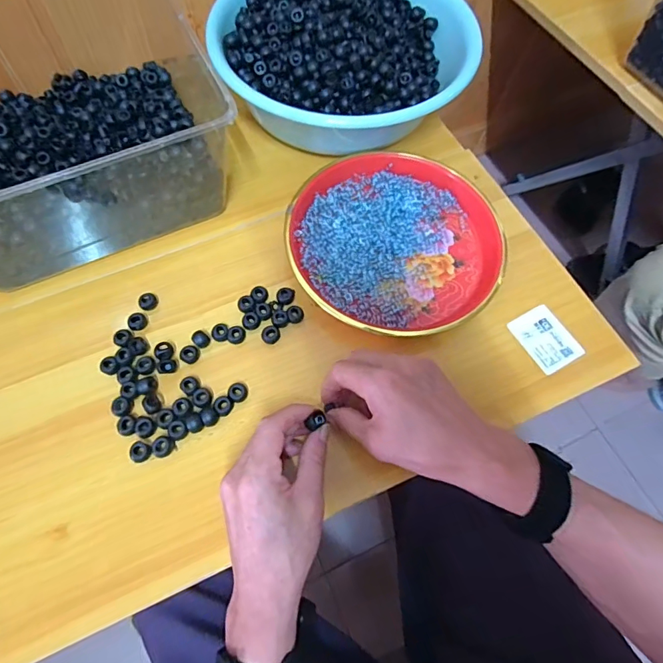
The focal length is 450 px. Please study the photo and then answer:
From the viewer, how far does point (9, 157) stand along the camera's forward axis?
1.383ft

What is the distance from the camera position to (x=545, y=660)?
0.503 metres

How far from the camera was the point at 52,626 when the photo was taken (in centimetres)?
34.3

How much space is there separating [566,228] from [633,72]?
527mm

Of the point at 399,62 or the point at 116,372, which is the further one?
the point at 399,62

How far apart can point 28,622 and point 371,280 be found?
39.9cm

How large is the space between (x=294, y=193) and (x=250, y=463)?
0.290 meters

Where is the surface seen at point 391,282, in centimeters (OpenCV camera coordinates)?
(5.9, -5.1, 46.1)

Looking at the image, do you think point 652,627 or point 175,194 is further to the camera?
point 175,194

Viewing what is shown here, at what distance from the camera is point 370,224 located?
47.3 cm

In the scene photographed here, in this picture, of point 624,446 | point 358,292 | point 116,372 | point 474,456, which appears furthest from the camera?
point 624,446

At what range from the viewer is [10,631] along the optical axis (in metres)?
0.339

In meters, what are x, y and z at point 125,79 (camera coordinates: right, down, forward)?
(-0.255, -0.312, 0.514)

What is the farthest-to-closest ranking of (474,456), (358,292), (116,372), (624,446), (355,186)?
(624,446) > (355,186) > (358,292) > (116,372) > (474,456)

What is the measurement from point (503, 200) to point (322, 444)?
347 millimetres

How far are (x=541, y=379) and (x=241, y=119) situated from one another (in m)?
0.447

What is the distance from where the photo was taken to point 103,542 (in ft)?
1.199

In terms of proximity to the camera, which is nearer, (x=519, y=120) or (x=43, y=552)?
(x=43, y=552)

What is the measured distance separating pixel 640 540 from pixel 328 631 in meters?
0.338

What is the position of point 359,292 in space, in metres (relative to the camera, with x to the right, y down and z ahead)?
(0.026, -0.040, 0.452)

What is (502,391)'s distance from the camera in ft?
1.452

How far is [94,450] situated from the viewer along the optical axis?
0.385 meters

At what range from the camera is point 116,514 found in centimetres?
37.4
